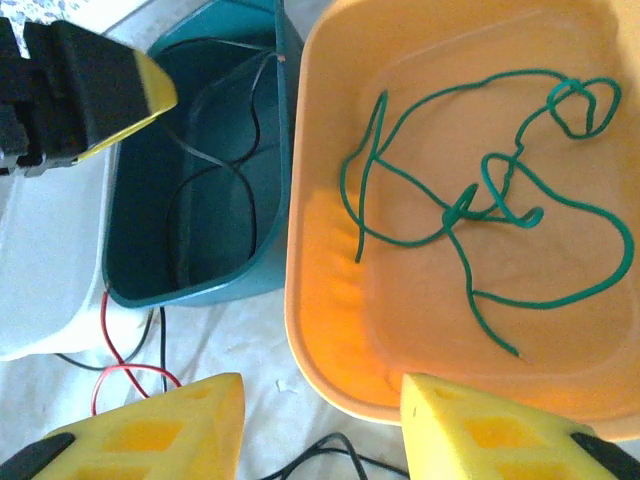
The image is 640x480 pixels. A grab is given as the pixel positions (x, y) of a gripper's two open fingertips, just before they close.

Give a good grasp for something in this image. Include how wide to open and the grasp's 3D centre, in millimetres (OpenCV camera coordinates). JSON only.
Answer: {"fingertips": [[481, 155], [541, 278]], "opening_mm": 73, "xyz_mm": [96, -16, 198]}

